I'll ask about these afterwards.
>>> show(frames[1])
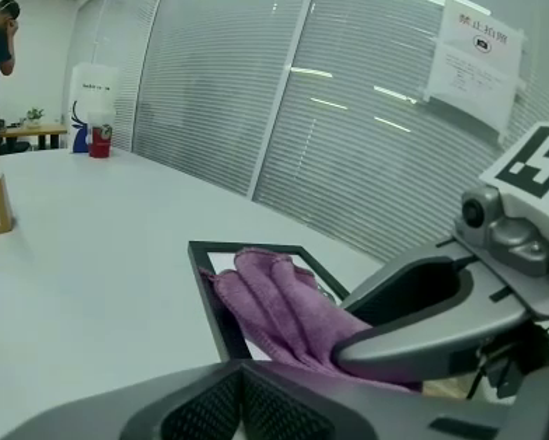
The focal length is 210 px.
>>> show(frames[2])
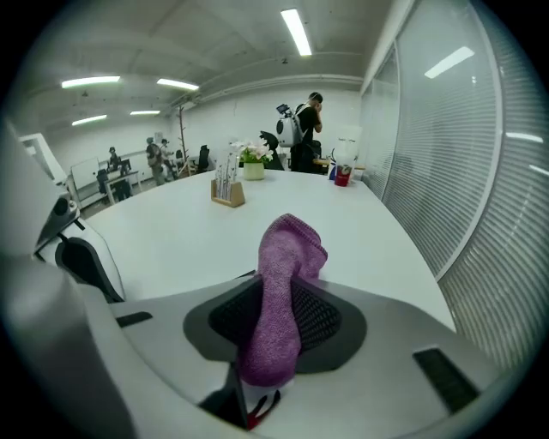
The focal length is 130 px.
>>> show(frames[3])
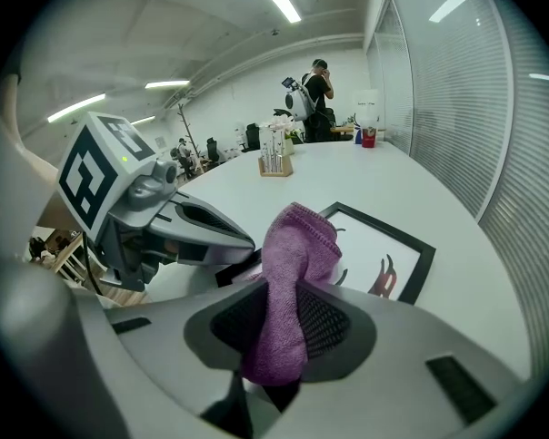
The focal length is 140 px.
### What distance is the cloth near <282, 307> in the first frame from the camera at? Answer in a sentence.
The depth is 11.2 centimetres.

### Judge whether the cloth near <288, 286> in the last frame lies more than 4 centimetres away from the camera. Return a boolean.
true

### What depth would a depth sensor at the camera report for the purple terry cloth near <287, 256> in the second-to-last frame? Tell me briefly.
Around 11.3 centimetres.

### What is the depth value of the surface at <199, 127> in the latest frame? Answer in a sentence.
The surface at <199, 127> in the latest frame sits about 419.7 centimetres away.

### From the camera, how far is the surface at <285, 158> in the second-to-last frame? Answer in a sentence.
The surface at <285, 158> in the second-to-last frame sits about 357.2 centimetres away.

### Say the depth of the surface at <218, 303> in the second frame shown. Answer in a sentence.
The surface at <218, 303> in the second frame shown sits about 6.2 centimetres away.

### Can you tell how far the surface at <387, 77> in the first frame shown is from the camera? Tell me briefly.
Depth: 71.6 centimetres.

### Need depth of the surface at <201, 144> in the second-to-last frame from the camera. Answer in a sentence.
It's about 420.4 centimetres away.

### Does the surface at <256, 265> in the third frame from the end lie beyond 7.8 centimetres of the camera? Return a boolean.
true

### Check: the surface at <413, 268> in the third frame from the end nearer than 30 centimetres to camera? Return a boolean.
true

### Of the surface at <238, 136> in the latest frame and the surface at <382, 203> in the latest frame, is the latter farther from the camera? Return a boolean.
false

